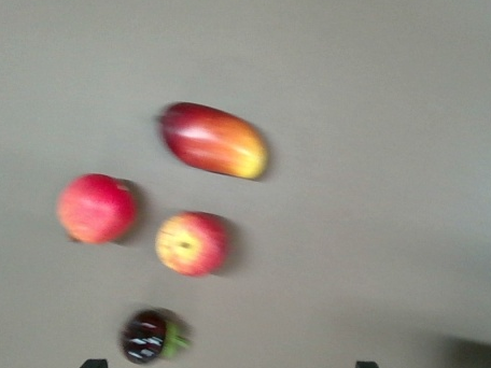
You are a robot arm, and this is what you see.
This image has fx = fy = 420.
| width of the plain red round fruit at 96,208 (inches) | 3.1 |
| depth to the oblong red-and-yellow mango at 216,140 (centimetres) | 42.6 |
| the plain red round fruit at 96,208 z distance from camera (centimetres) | 44.7 |
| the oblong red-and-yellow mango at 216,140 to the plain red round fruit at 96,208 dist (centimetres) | 15.0 |
